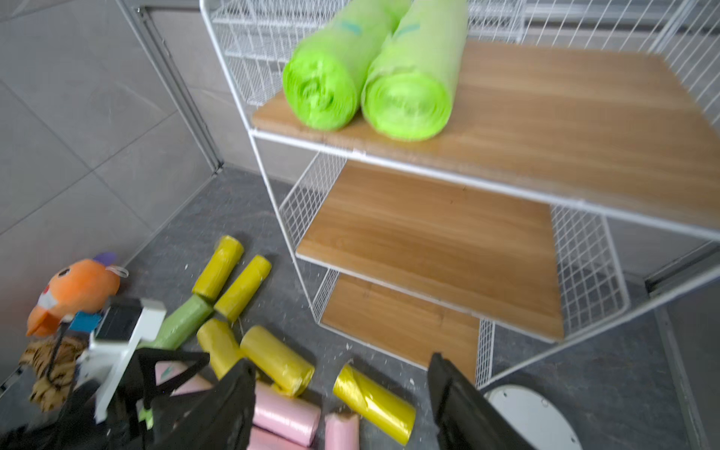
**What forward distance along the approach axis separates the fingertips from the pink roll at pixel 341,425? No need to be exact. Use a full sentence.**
The along-axis distance from the fingertips to the pink roll at pixel 341,425 works out to 6 in.

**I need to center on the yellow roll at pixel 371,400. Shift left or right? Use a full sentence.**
For alignment with the yellow roll at pixel 371,400, the direction of travel is right.

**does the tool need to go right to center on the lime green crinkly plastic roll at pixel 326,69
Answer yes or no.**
no

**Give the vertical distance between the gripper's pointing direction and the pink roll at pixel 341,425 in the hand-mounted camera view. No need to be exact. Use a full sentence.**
In the gripper frame, the vertical correction needed to align with the pink roll at pixel 341,425 is 13 in down.

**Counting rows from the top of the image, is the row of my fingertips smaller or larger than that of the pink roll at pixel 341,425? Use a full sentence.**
The row number is smaller for the fingertips.

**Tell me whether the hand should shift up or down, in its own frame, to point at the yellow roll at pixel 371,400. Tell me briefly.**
Move the gripper down.

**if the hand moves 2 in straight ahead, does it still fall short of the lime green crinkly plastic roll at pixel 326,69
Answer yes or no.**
yes

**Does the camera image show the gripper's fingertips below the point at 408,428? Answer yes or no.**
No.

